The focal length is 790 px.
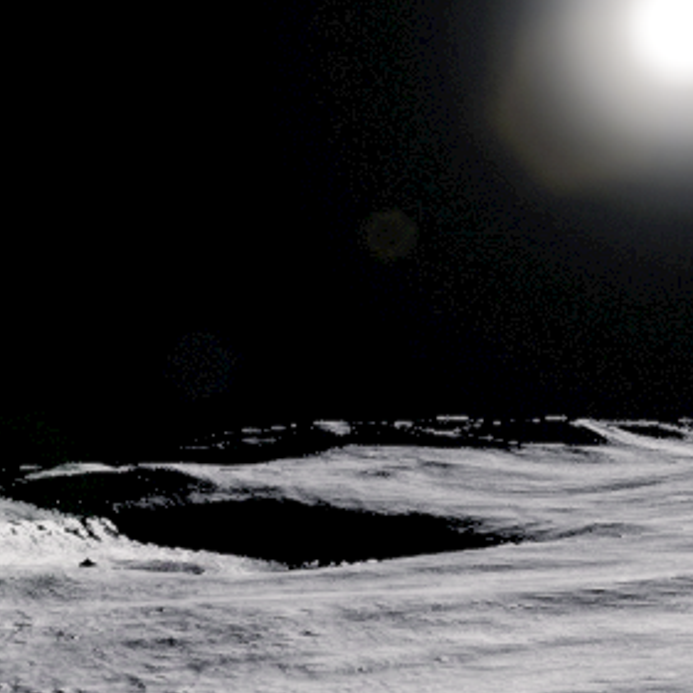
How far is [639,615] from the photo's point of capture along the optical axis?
4510cm

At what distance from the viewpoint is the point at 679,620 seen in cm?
4215

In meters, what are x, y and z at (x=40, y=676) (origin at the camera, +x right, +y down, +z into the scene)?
(-15.07, 16.13, 38.94)

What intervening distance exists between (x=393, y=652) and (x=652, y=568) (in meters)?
49.8

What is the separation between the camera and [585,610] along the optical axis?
1879 inches

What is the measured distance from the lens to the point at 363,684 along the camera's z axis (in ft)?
106

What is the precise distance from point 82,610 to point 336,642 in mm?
24109

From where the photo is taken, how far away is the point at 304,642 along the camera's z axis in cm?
4386

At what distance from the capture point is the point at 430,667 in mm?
34683

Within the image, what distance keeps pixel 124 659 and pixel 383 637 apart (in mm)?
13725

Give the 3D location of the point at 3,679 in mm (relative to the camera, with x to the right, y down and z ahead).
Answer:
(-16845, 16232, 38792)

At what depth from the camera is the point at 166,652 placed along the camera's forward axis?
43.3m

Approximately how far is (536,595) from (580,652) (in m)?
20.0

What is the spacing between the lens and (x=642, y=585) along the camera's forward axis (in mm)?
54461

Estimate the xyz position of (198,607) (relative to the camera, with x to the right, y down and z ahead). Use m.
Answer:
(-10.75, 18.58, 56.94)

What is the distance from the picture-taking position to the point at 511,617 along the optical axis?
47179 millimetres

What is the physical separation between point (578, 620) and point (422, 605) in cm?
1136

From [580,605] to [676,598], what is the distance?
5.63 m
